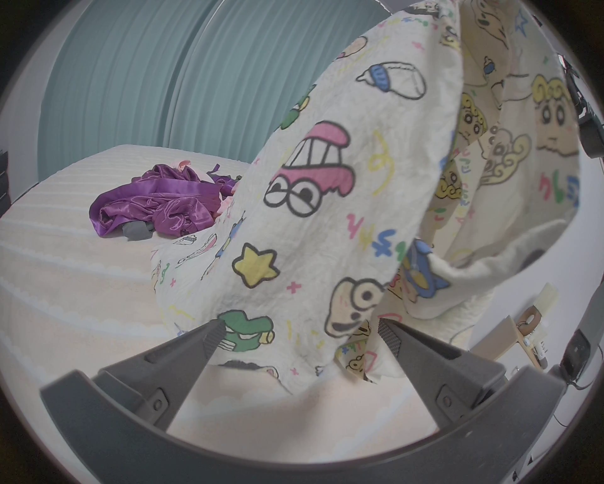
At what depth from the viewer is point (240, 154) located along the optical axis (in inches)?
50.43

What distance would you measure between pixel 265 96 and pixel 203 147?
0.675 metres

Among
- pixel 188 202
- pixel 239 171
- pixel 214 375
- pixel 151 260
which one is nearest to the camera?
pixel 214 375

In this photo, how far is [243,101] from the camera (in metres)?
1.027

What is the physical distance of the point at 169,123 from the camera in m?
0.843

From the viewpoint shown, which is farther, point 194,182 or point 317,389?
point 194,182

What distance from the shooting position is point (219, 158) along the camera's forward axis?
0.939 meters

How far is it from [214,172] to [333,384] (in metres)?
0.771

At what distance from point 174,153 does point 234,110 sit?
2.221ft

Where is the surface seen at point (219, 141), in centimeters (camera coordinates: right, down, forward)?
(-68.6, -83.9, 114.5)

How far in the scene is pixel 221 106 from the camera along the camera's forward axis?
3.223 feet

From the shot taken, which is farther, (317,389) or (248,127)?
(248,127)

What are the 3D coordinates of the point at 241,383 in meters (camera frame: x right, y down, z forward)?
(-0.053, 0.125, 0.110)

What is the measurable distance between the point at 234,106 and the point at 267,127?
0.335 meters

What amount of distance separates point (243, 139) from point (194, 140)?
41.0cm

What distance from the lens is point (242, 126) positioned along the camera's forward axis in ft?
3.770

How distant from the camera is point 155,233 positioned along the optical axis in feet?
0.704

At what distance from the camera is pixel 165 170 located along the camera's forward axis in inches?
10.49

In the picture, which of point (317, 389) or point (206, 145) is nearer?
point (317, 389)

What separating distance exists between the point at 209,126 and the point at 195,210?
1.322 meters

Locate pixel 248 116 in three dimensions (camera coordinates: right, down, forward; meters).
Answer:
(-0.445, -1.051, 1.117)

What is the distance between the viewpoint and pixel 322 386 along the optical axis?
0.427 feet

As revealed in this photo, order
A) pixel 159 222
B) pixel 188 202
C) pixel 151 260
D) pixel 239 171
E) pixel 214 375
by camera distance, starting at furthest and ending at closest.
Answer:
1. pixel 239 171
2. pixel 188 202
3. pixel 159 222
4. pixel 151 260
5. pixel 214 375
